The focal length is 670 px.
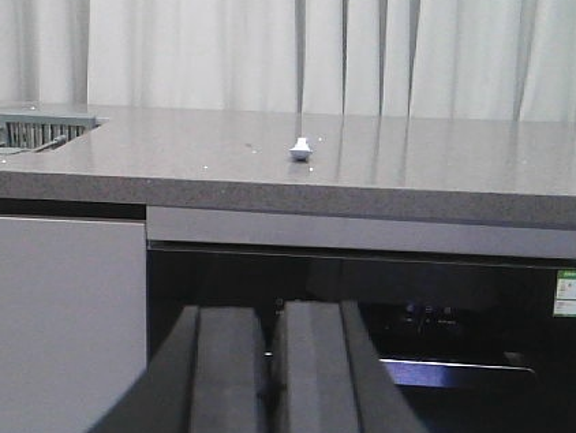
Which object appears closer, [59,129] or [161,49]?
[59,129]

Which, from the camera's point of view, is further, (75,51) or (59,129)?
(75,51)

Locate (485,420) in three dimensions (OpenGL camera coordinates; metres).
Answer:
(0.272, -0.281, -0.970)

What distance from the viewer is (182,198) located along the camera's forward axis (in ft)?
2.95

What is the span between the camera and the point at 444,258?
914 mm

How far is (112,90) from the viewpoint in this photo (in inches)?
59.57

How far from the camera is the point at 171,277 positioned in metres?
0.92

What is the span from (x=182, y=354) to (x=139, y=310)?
86.7 centimetres

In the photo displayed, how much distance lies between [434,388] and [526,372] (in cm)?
12.3

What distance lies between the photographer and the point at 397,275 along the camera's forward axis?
2.994 ft

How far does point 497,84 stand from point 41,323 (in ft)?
3.39

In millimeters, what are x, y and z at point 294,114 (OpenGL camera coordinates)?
(13, 223, -1462)

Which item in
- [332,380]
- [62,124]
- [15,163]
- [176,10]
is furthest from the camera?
[176,10]

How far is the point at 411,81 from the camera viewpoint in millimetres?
1471

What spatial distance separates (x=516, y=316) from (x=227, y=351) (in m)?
0.89

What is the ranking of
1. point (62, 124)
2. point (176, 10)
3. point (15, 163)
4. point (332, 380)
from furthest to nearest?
1. point (176, 10)
2. point (62, 124)
3. point (15, 163)
4. point (332, 380)

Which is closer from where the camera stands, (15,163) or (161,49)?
(15,163)

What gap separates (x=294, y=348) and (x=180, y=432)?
2.3cm

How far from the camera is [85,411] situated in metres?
0.98

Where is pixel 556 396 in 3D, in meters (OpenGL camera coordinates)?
(0.365, -0.245, -0.957)

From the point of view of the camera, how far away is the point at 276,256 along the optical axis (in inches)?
35.82

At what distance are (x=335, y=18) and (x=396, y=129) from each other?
0.30 metres

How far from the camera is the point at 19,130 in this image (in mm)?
1348
